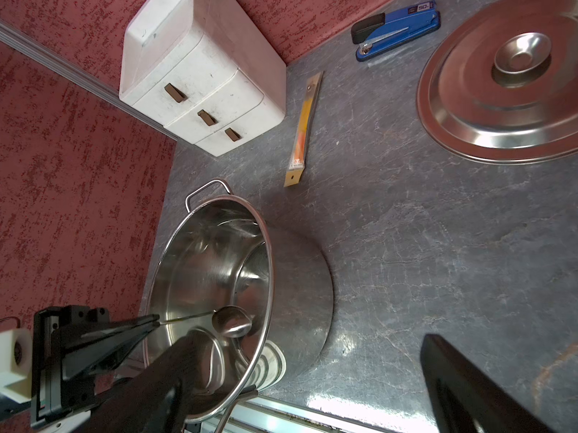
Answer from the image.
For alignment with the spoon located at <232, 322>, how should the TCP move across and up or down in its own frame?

You'd move 5.3 inches left and 10.6 inches down.

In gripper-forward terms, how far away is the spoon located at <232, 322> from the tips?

9.5 inches along the approach axis.

